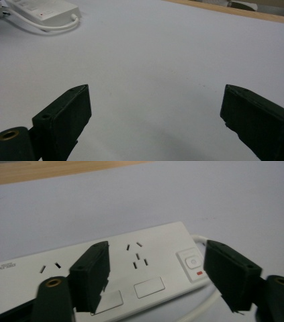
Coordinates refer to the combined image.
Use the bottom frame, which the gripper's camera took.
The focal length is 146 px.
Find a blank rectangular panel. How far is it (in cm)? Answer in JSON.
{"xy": [149, 285], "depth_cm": 14.6}
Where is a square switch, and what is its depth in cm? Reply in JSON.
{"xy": [191, 261], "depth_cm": 16.6}
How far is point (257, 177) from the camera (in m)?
0.335
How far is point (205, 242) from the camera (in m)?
0.206
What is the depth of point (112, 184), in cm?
25.9
